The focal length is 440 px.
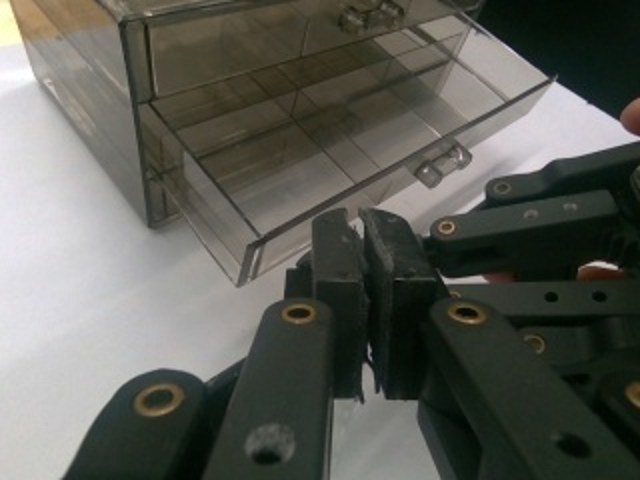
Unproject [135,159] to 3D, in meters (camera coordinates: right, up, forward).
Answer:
(-0.075, 0.033, 0.175)

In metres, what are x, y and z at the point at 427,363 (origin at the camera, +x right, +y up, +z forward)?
(0.019, -0.022, 0.079)

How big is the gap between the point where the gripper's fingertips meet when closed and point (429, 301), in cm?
3.6

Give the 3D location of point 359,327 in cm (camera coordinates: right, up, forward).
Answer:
(0.7, -1.7, 8.3)

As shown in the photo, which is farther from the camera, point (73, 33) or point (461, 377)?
point (73, 33)

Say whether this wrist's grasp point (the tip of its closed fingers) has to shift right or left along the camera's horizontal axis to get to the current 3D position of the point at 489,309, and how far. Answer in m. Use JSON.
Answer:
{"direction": "right", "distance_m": 0.021}

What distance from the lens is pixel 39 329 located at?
0.562 feet

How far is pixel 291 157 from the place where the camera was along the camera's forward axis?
0.847ft

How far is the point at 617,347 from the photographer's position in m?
0.096

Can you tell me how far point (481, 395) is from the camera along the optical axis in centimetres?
5.6

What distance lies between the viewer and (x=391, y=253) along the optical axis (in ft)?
0.283

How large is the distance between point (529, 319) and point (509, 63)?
0.367 metres

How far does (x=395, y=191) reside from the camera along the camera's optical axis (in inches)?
8.07

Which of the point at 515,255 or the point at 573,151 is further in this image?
the point at 573,151

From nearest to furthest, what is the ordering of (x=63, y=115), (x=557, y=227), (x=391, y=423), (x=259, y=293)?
(x=557, y=227) < (x=391, y=423) < (x=259, y=293) < (x=63, y=115)

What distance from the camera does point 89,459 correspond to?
0.161 feet

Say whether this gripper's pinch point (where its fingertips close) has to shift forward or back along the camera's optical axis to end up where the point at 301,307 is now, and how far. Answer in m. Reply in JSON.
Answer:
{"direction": "back", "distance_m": 0.035}

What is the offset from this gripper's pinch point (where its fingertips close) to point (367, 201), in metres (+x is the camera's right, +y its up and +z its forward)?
(0.012, 0.019, 0.076)

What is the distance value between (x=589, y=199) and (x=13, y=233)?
0.228 m

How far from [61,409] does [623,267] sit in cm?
19.2

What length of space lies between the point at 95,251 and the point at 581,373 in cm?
19.1

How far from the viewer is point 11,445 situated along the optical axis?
147mm

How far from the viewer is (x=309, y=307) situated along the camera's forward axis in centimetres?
7.6

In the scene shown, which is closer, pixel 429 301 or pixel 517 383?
pixel 517 383

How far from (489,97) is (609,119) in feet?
0.533

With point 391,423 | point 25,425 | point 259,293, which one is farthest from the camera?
point 259,293
